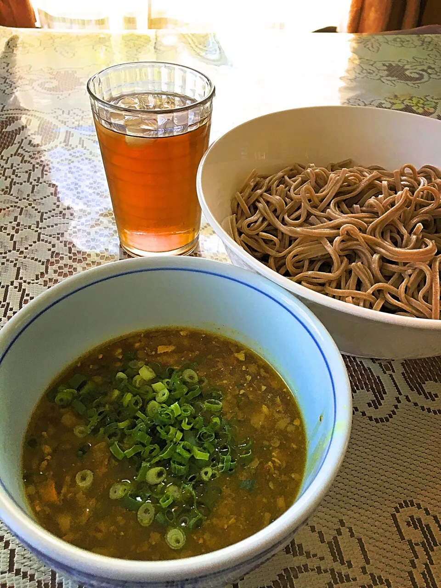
Operator: Quick question, how long is the drinking glass at (152, 151) (cm)?
Robot: 11.2 cm
Operator: quick check: the curry dipping sauce at (164, 448) or the drinking glass at (152, 151) closer to cam?
Robot: the curry dipping sauce
Operator: Quick check: width of the curry dipping sauce at (164, 448) (cm)?
Robot: 13.0 cm
